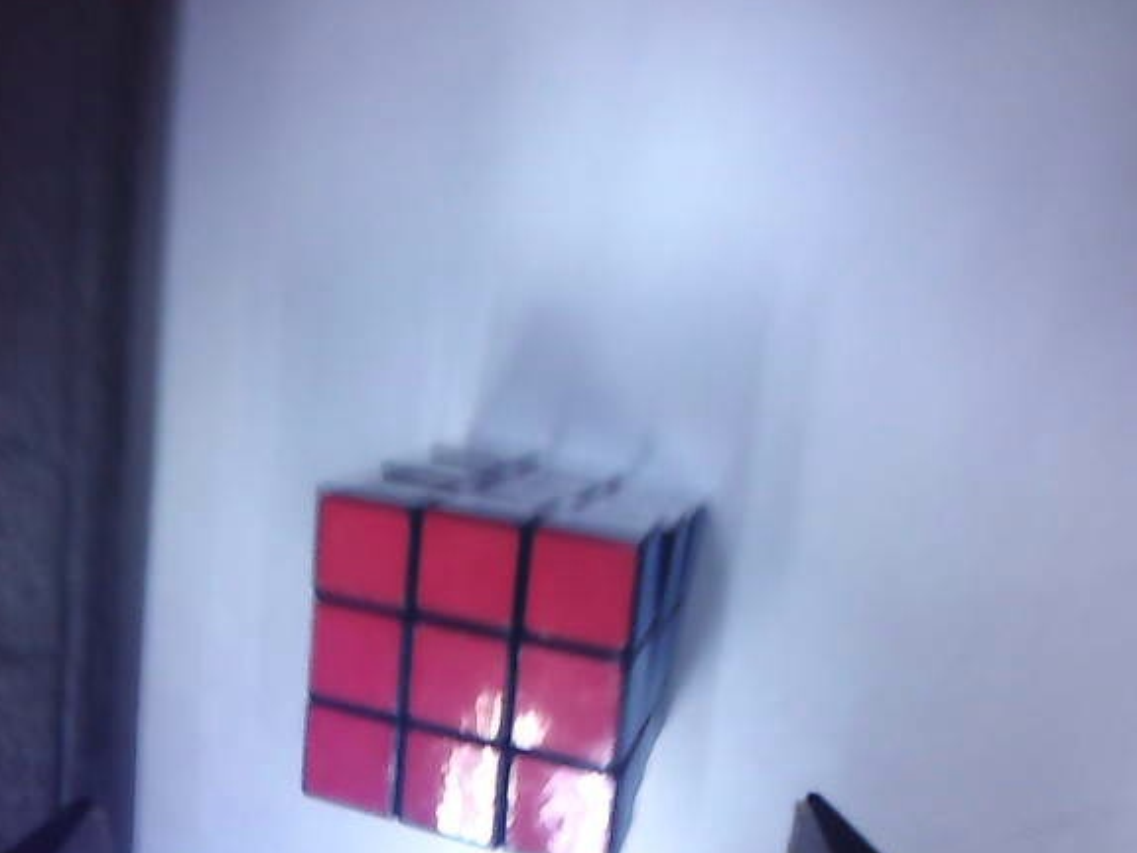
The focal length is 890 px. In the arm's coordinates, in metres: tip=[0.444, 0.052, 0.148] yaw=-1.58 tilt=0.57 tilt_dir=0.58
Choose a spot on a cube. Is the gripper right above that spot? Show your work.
Cube: pixel (503, 591)
Spot straight below the gripper: (582, 676)
Offset right in the picture ≈ -0.013 m
Offset up in the picture ≈ 0.012 m
Picture right, in the arm's axes = (cos(yaw), sin(yaw)) = (cos(-1.58), sin(-1.58)) = (-0.009, -1.000)
Picture up, in the arm's axes = (-sin(yaw), cos(yaw)) = (1.000, -0.009)
Move = offset right × picture right + offset up × picture up = -0.013 × (-0.009, -1.000) + 0.012 × (1.000, -0.009) = (0.012, 0.013) m
Target = tip + move = (0.444, 0.052) + (0.012, 0.013) = (0.456, 0.065) m
Length of the move = √(0.012² + 0.013²) = 0.018 m
Lined up (within 0.02 m)? 0.018 < 0.02, so yes
